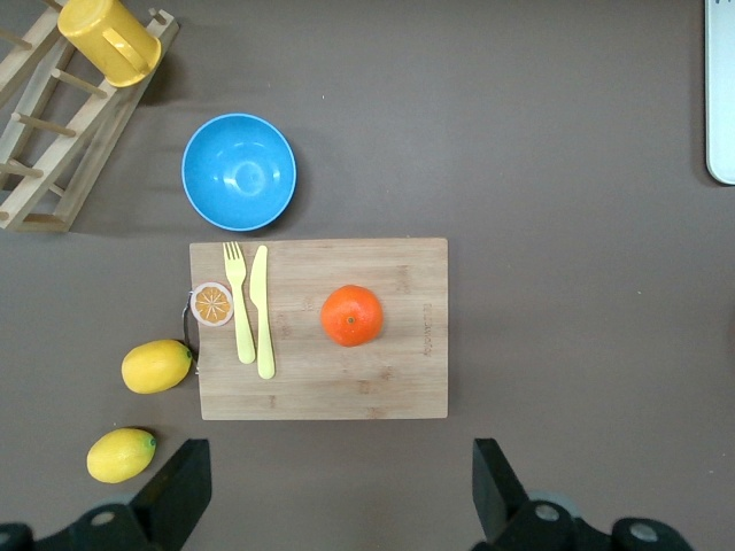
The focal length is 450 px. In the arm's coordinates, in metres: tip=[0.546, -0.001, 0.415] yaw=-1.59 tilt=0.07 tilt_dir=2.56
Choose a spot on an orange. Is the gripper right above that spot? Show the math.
Orange: at (350, 310)
Going straight down, the gripper lands at: (374, 282)
Gap right in the picture ~ -0.027 m
Gap up in the picture ~ -0.023 m
Picture right, in the arm's axes = (cos(yaw), sin(yaw)) = (cos(-1.59), sin(-1.59)) = (-0.019, -1.000)
Picture up, in the arm's axes = (-sin(yaw), cos(yaw)) = (1.000, -0.019)
Move = gap right * picture right + gap up * picture up = -0.027 * (-0.019, -1.000) + (-0.023) * (1.000, -0.019) = (-0.022, 0.027) m
Target = tip + move = (0.546, -0.001) + (-0.022, 0.027) = (0.524, 0.026) m
Length of the move = sqrt((-0.022)**2 + 0.027**2) = 0.035 m
Lined up (within 0.02 m)? 0.035 >= 0.02, so no
